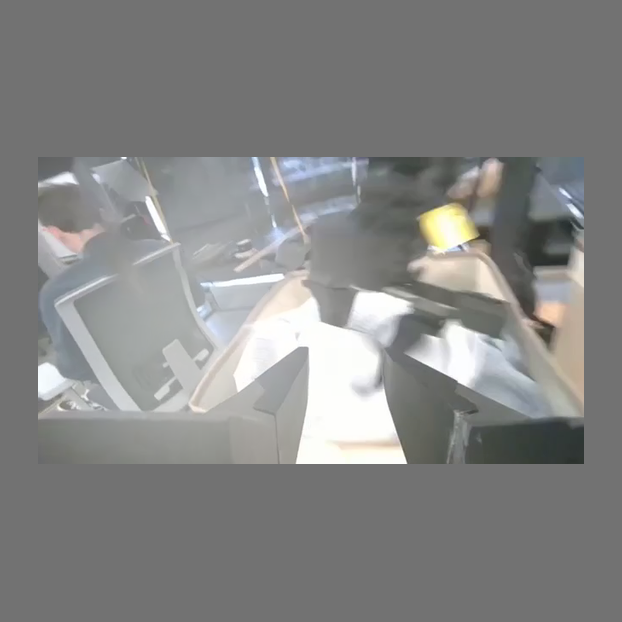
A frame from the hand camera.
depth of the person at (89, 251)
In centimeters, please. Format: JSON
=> {"answer_cm": 93.1}
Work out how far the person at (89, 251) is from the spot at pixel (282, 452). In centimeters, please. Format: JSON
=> {"answer_cm": 117.5}
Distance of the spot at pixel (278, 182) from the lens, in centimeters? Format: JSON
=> {"answer_cm": 262.3}
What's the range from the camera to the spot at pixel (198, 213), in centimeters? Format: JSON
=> {"answer_cm": 299.9}
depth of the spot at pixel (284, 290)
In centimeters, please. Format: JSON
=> {"answer_cm": 44.3}
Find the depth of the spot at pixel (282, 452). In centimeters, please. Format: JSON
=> {"answer_cm": 6.6}
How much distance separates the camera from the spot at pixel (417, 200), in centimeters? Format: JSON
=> {"answer_cm": 17.9}
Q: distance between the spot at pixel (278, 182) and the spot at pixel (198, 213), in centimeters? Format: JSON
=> {"answer_cm": 100.3}
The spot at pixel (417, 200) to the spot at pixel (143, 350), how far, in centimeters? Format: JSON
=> {"answer_cm": 119.4}
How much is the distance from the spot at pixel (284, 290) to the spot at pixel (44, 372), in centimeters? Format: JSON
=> {"answer_cm": 116.9}
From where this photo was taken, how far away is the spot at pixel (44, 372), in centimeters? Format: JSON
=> {"answer_cm": 103.7}
